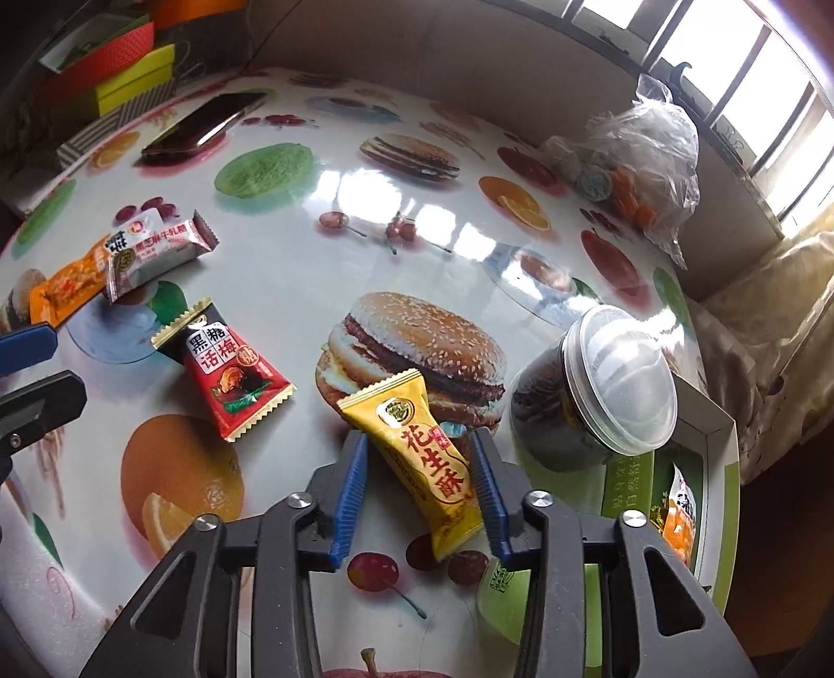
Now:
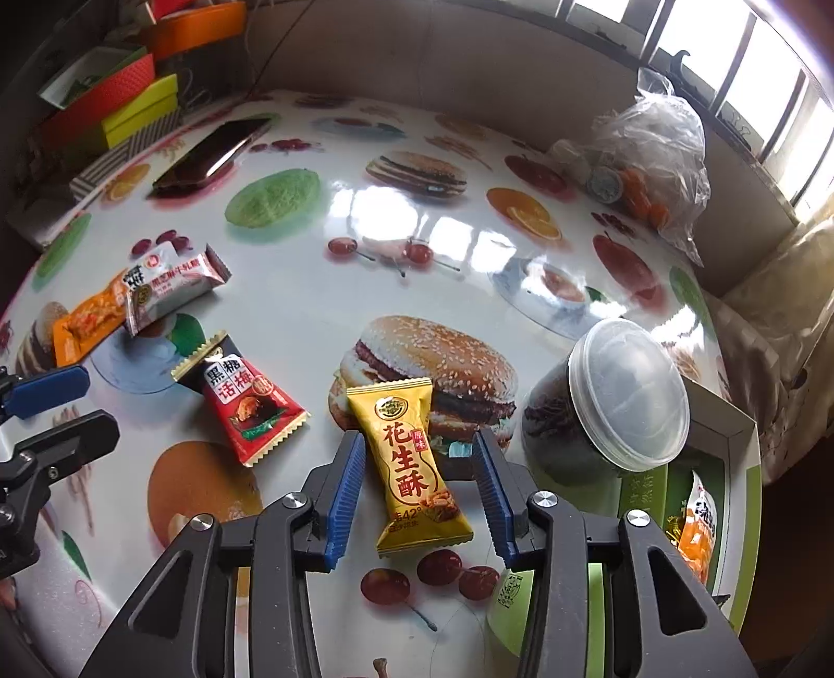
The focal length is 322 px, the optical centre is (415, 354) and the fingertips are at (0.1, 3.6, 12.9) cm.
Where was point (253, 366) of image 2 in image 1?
[238, 336]
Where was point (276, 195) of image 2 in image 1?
[267, 167]
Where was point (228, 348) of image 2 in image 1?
[212, 315]
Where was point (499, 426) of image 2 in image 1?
[488, 408]
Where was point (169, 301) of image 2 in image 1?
[152, 267]
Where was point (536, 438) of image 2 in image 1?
[524, 422]
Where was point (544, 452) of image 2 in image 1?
[532, 437]
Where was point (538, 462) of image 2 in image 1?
[526, 446]
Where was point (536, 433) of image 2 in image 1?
[524, 417]
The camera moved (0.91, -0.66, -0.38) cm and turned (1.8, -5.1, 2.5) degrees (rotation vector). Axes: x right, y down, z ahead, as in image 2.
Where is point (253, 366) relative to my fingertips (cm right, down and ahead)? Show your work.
In image 1: (238, 336)
Lens distortion: too large to triangulate
Estimated depth ≈ 13.8 cm
Right of the camera ≈ -7.7 cm
Down from the camera ≈ 0.6 cm
From the fingertips = (right, down, depth) − fingertips = (-7.7, 0.6, 13.8) − (0.1, 3.6, 12.9) = (-7.8, -3.0, 0.9) cm
Would the fingertips close on that exact spot? no
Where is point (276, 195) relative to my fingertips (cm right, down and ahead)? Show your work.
In image 1: (267, 167)
Lens distortion: too large to triangulate
Estimated depth ≈ 22.0 cm
Right of the camera ≈ -11.3 cm
Down from the camera ≈ -12.9 cm
From the fingertips = (right, down, depth) − fingertips = (-11.3, -12.9, 22.0) − (0.1, 3.6, 12.9) = (-11.4, -16.5, 9.1) cm
Would the fingertips close on that exact spot? no
